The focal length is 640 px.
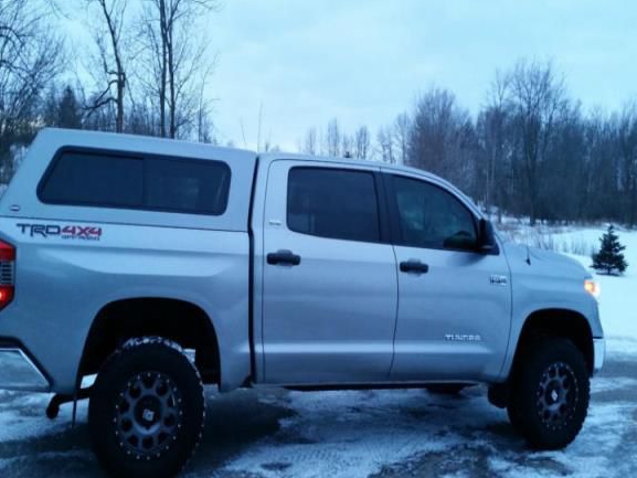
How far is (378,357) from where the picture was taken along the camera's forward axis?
15.8 ft

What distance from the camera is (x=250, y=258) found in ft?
14.6

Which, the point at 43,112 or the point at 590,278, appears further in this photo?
the point at 43,112

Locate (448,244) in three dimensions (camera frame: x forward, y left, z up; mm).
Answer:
(5104, -1045, -45)

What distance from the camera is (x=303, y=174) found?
4.88 m

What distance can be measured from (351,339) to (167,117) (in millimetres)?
15132

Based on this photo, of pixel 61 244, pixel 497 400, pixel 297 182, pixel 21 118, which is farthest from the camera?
pixel 21 118

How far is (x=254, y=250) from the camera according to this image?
4.49 meters

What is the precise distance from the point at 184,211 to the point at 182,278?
492 millimetres

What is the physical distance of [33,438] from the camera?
201 inches

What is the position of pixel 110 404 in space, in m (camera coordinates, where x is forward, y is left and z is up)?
(4.09, 1.34, -1.07)

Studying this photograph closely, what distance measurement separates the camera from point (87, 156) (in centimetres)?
435

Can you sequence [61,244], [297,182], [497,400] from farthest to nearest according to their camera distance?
1. [497,400]
2. [297,182]
3. [61,244]

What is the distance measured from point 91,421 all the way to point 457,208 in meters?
3.24

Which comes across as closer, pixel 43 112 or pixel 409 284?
pixel 409 284

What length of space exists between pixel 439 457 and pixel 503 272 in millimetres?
1575

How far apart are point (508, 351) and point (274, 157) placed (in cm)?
248

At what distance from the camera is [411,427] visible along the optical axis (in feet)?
19.1

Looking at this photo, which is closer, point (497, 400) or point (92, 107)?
point (497, 400)

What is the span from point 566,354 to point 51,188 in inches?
166

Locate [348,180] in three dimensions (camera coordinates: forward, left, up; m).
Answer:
(5.02, -0.24, 0.46)

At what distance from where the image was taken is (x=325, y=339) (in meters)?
4.66

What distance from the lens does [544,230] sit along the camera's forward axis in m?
35.2
